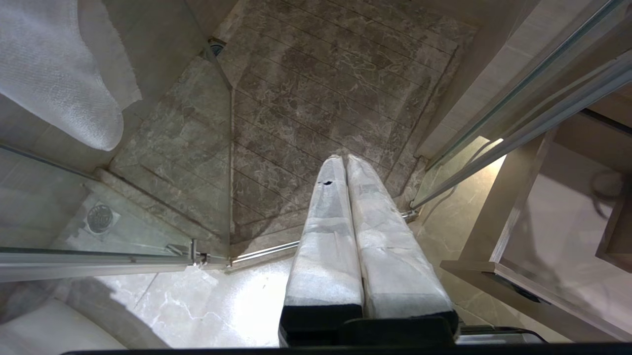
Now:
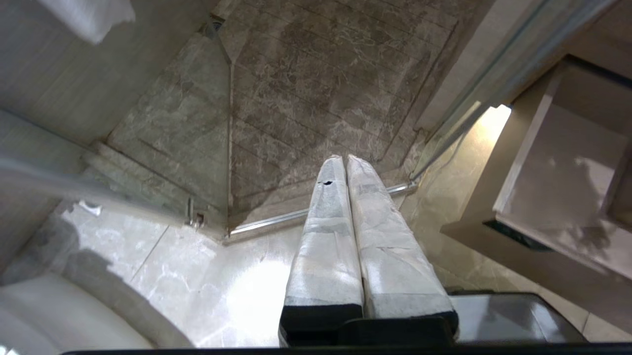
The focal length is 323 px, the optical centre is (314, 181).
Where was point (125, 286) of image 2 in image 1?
[128, 314]
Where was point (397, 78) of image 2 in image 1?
[398, 104]
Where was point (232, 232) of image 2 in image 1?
[234, 261]
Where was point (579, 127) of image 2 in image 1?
[577, 164]
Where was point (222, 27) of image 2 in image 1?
[223, 51]
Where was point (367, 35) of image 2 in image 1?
[368, 59]
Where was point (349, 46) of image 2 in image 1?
[350, 71]
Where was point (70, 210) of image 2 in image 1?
[75, 235]
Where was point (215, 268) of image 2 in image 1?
[217, 296]
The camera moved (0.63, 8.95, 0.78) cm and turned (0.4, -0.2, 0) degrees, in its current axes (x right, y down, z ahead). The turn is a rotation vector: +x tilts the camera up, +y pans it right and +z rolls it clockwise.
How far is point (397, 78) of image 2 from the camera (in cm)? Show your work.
Same point in image 1: (398, 104)
Lens distortion: small
Corrected for the turn = (398, 104) rotated by (-0.4, 0.2, 0) degrees = (399, 106)
Parallax in y = 106 − 78 = 28 px
Pixels from centre = 106 − 181 = -75 px
Depth = (focal length × move down − pixels from centre × move ahead) ÷ parallax = (323 × 8.95 − (-75) × 0.78) ÷ 28 = (2890.85 − (-58.5)) ÷ 28 = 2949.35 ÷ 28 = 105.3 cm
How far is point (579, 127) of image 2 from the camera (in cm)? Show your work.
Same point in image 1: (577, 164)
Lens distortion: small
Corrected for the turn = (577, 164) rotated by (-0.4, 0.2, 0) degrees = (579, 166)
Parallax in y = 166 − 127 = 39 px
Pixels from centre = 166 − 181 = -15 px
Depth = (focal length × move down − pixels from centre × move ahead) ÷ parallax = (323 × 8.95 − (-15) × 0.78) ÷ 39 = (2890.85 − (-11.7)) ÷ 39 = 2902.55 ÷ 39 = 74.4 cm
